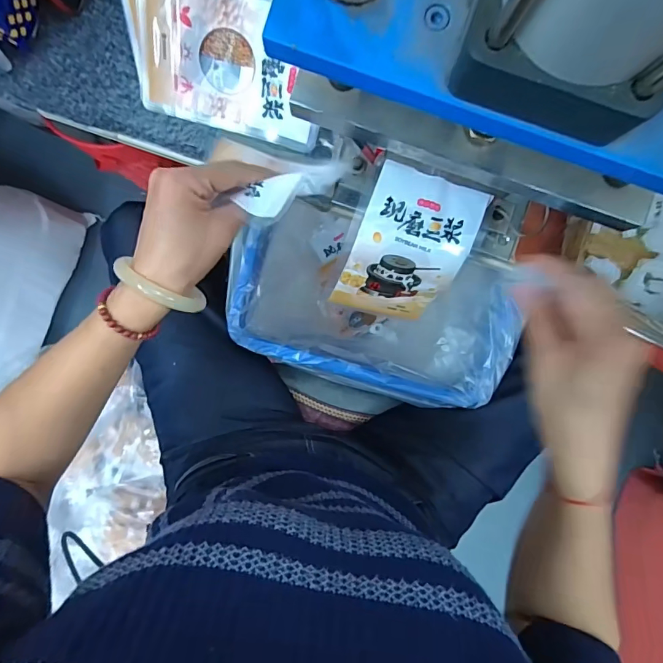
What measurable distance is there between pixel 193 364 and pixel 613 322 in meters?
0.480

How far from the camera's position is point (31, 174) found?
1081 mm

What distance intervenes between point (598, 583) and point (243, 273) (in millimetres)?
470

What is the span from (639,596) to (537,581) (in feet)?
2.849

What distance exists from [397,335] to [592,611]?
0.441 meters

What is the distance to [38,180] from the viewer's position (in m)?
1.083

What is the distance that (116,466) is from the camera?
3.090 ft

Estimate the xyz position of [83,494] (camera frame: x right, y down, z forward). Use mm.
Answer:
(-534, 350, 934)

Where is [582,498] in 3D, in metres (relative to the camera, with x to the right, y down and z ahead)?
(0.171, 0.114, 0.295)

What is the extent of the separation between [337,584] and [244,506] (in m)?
0.070

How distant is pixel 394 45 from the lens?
0.185m

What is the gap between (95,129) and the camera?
425mm

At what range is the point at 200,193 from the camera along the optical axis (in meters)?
0.303

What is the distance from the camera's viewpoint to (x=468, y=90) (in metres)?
0.180

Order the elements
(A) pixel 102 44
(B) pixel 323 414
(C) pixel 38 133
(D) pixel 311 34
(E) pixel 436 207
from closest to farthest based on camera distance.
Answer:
(D) pixel 311 34, (E) pixel 436 207, (A) pixel 102 44, (B) pixel 323 414, (C) pixel 38 133

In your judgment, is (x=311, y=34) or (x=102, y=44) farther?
(x=102, y=44)

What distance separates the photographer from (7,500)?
12.76 inches

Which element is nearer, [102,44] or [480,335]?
[102,44]

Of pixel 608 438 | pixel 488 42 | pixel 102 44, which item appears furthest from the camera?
pixel 102 44

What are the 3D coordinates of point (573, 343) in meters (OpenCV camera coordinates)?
(0.159, 0.008, 0.285)

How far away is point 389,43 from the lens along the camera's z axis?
185mm

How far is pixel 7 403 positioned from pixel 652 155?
0.432 m

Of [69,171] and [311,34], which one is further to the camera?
[69,171]
